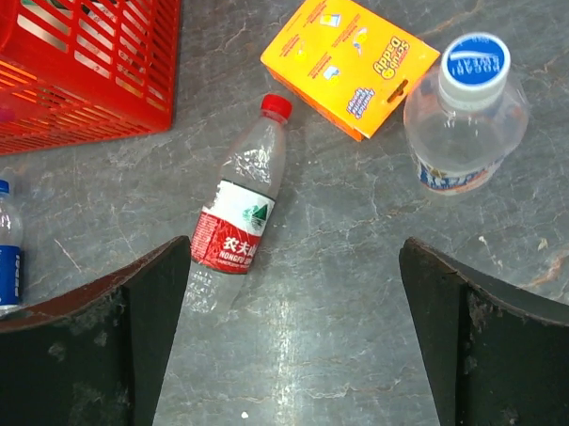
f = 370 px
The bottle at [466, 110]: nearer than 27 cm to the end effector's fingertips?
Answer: Yes.
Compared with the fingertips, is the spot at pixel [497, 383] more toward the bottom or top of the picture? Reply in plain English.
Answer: The spot at pixel [497, 383] is closer to the bottom edge than the fingertips.
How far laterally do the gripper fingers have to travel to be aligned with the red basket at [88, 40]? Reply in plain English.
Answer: 18.0 cm to the left to line up with the red basket.
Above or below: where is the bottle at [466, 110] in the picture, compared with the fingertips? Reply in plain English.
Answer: In the picture, the bottle at [466, 110] is above the fingertips.
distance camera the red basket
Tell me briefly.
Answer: Close to 32.0 cm.
